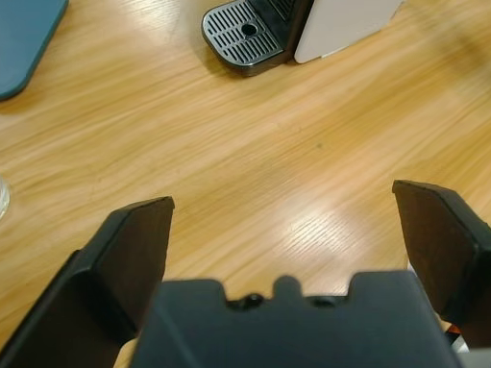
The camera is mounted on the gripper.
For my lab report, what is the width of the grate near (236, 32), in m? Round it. About 0.08 metres.
